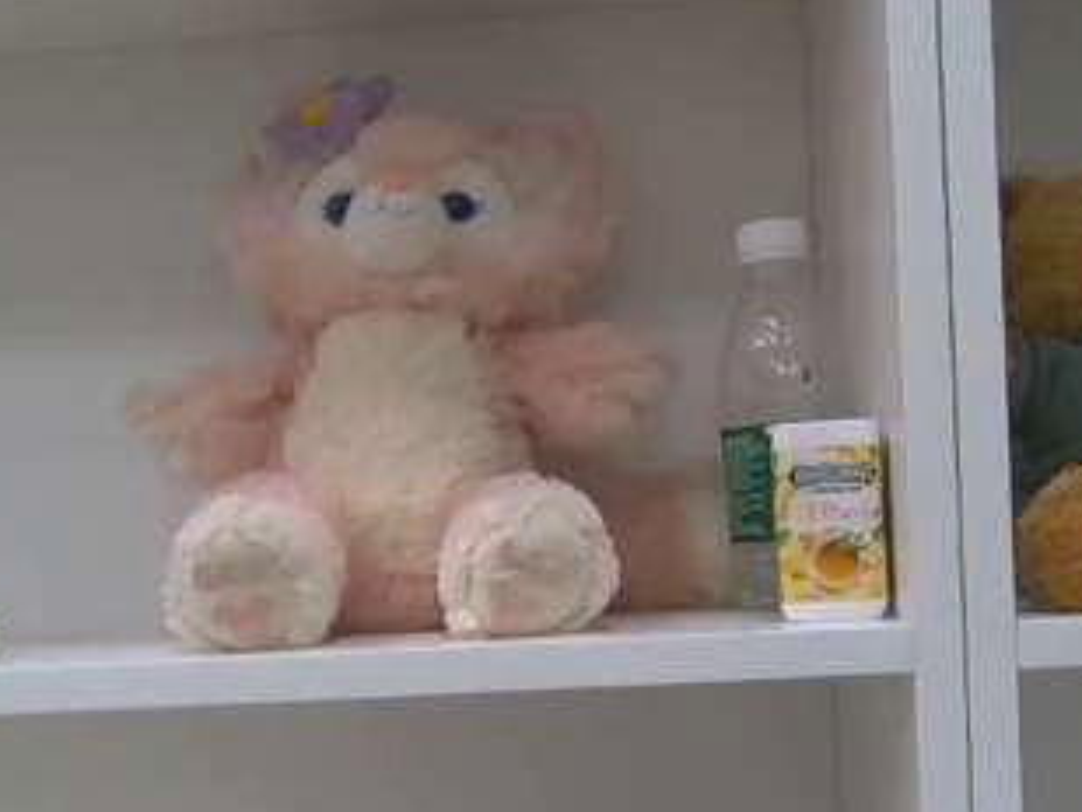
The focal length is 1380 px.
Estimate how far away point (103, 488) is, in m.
0.763
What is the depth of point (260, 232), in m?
0.661
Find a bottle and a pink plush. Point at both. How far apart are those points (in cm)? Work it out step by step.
Bottle: at (772, 383), depth ≈ 61.8 cm
Pink plush: at (407, 477), depth ≈ 60.5 cm
Gap across the image ≈ 16.7 cm
Depth gap = 61.8 - 60.5 = 1.3 cm
Distance = √(gap across the image² + depth gap²) = √(16.7² + 1.3²) = 16.8 cm
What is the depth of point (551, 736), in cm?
75.8
